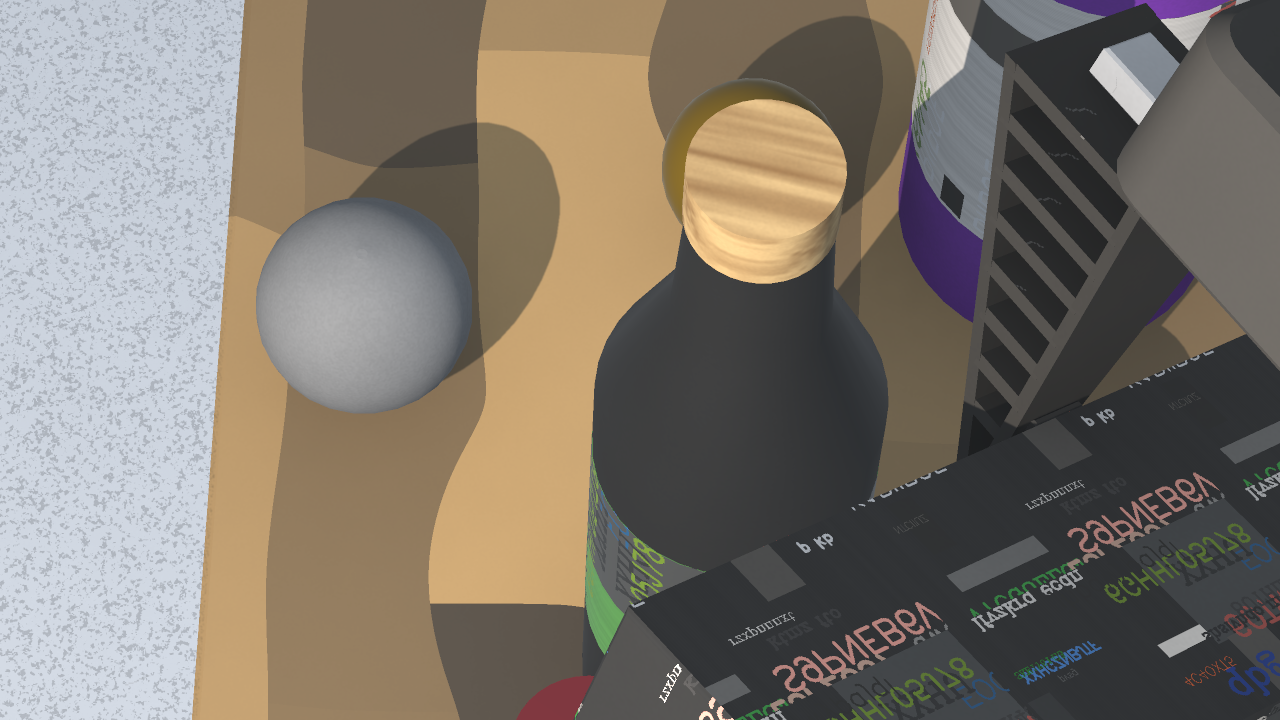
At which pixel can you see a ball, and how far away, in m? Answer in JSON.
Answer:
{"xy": [364, 305], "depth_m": 1.039}

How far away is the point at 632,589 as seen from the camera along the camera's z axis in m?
0.964

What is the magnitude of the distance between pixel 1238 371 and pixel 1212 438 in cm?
2.0

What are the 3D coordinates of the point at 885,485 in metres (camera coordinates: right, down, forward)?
(0.058, 0.030, 1.076)

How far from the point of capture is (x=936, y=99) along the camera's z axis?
1038mm

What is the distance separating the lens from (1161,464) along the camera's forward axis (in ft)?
2.439

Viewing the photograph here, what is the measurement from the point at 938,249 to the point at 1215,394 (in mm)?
324

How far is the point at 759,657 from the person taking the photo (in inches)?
26.75

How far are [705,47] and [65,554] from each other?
752mm

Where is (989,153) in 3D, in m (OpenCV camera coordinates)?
(0.079, -0.046, 1.028)

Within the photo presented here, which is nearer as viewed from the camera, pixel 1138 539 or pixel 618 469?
pixel 1138 539

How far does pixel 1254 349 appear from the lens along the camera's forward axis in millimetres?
774

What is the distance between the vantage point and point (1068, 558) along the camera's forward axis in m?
0.719

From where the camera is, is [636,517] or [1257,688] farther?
[636,517]

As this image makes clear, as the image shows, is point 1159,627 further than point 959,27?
No

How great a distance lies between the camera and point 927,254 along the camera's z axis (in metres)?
1.090

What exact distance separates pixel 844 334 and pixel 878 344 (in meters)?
0.190

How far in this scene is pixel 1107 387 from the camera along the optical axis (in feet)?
3.573
